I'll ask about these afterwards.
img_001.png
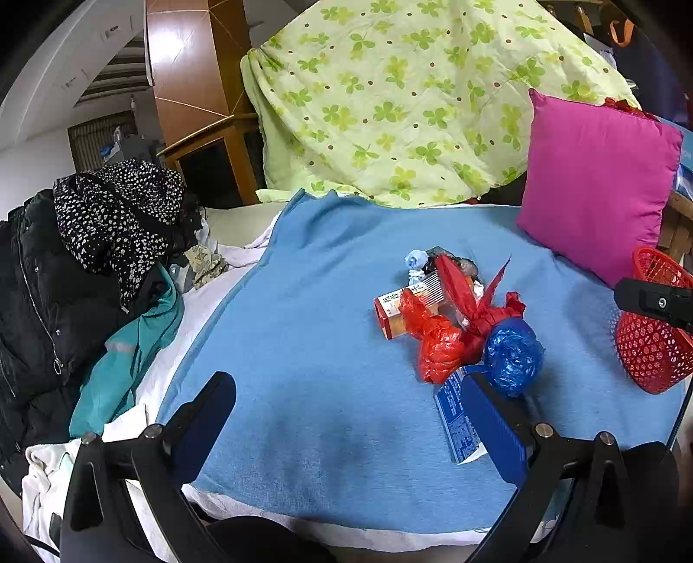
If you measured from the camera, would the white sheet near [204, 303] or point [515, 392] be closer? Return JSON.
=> {"answer": "point [515, 392]"}
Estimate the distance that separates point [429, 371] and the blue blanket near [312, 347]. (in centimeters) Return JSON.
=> {"answer_cm": 17.9}
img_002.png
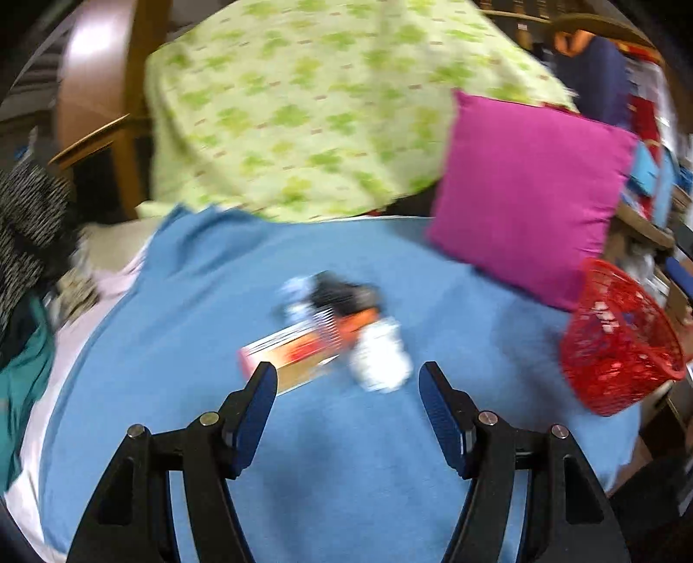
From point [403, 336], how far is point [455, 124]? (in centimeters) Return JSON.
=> {"answer_cm": 44.5}
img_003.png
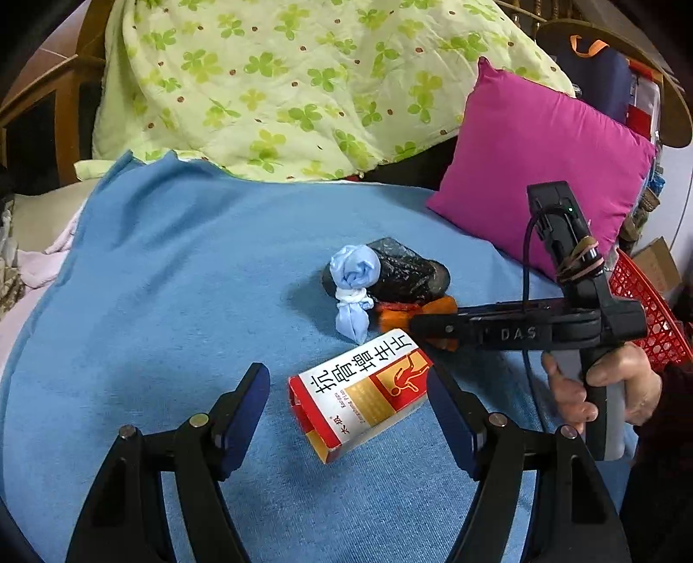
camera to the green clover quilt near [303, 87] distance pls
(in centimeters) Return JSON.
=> {"answer_cm": 61.2}
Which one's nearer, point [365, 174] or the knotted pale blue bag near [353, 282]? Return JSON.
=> {"answer": "knotted pale blue bag near [353, 282]"}
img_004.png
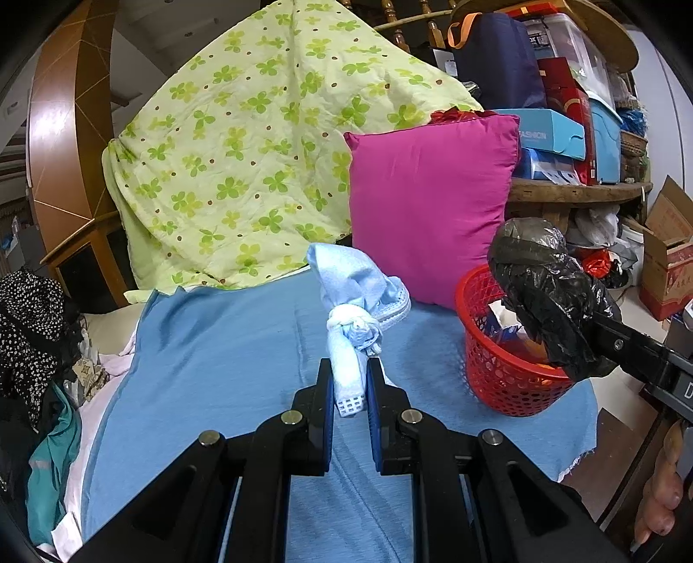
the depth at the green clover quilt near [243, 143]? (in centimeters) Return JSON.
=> {"answer_cm": 88.1}
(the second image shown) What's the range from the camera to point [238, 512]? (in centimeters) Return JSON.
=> {"answer_cm": 16.2}
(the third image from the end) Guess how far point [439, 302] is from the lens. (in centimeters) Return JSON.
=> {"answer_cm": 38.9}
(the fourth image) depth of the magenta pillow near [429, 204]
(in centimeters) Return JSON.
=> {"answer_cm": 41.3}
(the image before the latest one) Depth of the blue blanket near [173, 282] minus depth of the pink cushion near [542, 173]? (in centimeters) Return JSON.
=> {"answer_cm": -6.7}
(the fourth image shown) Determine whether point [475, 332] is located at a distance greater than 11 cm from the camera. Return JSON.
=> {"answer": true}
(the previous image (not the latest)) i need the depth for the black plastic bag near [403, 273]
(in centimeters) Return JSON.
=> {"answer_cm": 21.9}
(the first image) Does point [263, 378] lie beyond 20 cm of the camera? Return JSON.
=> {"answer": true}
